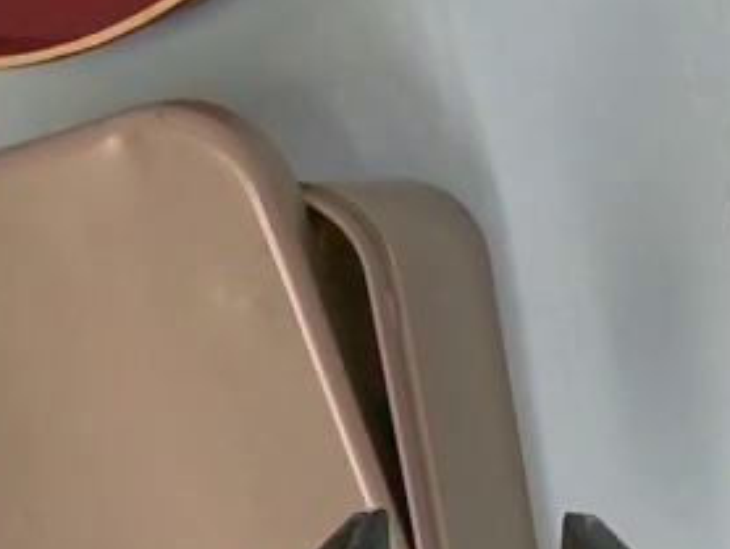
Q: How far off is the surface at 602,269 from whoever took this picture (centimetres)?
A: Approximately 23.7cm.
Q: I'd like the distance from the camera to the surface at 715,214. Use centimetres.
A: It's 22.5cm away.
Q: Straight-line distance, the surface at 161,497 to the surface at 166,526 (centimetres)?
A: Just about 0.6cm.
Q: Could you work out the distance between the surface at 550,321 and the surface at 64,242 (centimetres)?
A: approx 10.9cm
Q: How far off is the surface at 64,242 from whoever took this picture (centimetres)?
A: Roughly 21.6cm from the viewpoint.
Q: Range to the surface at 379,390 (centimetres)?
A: Maybe 20.1cm.
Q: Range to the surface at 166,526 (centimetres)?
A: About 21.6cm from the camera.
